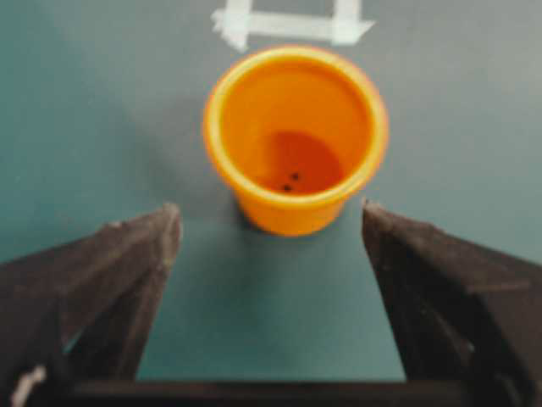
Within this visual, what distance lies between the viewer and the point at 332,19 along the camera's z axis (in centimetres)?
23.3

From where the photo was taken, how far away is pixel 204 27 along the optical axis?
0.760 ft

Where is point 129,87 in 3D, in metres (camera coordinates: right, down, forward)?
(-0.054, -0.046, 0.222)

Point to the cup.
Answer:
[295, 136]

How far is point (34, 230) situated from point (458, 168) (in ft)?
0.53

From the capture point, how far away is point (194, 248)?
19.8cm

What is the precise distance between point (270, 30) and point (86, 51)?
79 millimetres

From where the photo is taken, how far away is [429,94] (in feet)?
0.72

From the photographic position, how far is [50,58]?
0.23 meters

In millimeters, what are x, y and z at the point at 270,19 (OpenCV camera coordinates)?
(4, -78, 233)

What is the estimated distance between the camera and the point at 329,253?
197 mm

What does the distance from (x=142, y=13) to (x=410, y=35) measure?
0.12 metres

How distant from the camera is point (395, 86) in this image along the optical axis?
0.22 metres

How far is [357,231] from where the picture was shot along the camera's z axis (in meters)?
0.20

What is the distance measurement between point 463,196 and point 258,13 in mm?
115
